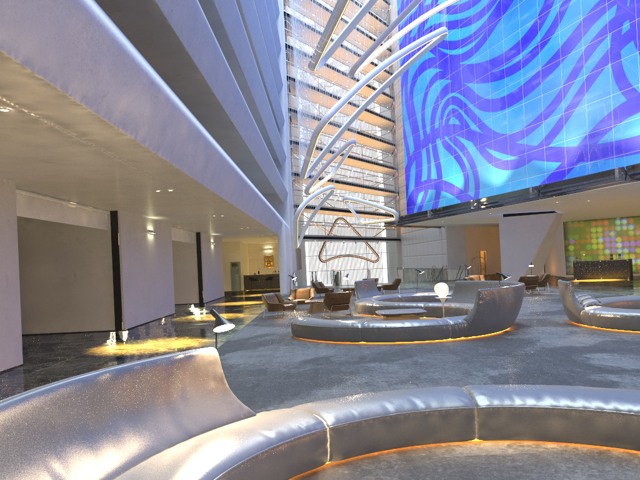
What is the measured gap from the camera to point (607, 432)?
4.47 meters

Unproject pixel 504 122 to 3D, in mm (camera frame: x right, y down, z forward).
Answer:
(9961, -7367, 29979)

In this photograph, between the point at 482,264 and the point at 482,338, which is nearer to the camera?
the point at 482,338

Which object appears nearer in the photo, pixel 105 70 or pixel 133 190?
pixel 105 70

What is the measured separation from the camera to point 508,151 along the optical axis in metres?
29.7

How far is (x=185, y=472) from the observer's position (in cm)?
336

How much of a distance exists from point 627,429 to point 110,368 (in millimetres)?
3964

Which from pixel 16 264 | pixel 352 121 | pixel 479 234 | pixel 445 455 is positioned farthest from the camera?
pixel 479 234

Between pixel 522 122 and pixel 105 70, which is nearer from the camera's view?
pixel 105 70

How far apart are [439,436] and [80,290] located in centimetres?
1361

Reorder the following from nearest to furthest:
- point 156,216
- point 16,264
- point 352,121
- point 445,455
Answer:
point 445,455 → point 16,264 → point 156,216 → point 352,121

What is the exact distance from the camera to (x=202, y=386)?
174 inches

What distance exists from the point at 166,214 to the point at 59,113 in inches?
458

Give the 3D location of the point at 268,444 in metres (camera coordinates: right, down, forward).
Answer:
(-0.37, 1.33, 3.97)

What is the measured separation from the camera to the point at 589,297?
12.3 meters

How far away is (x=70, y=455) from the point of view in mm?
3238

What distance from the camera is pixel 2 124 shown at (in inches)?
256

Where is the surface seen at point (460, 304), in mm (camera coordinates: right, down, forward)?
(3668, 1175, 14416)

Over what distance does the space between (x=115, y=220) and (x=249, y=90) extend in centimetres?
872

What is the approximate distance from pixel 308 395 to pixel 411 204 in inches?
1384

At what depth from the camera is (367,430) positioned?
15.0ft

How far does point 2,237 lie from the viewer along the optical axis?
9929mm

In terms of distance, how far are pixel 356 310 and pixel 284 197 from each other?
2142 cm
